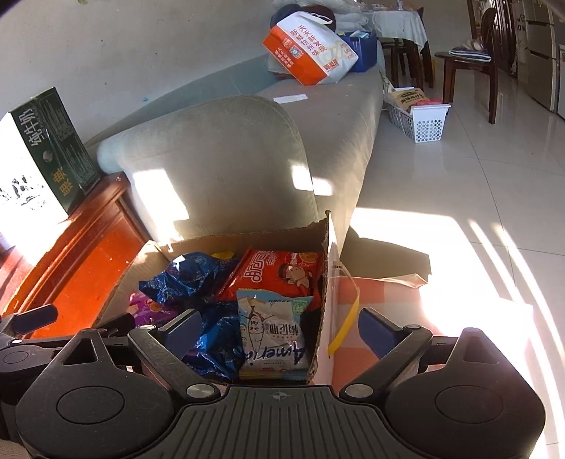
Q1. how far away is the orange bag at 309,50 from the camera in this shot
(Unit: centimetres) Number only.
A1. 94.4

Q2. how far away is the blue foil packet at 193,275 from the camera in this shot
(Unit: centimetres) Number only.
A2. 26.4

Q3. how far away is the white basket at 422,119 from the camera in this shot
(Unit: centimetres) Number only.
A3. 111.0

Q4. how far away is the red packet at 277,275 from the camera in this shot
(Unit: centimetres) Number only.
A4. 25.6

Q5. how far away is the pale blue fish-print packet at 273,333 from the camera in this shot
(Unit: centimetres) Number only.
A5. 21.8

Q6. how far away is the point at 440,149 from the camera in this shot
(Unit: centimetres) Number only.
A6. 112.7

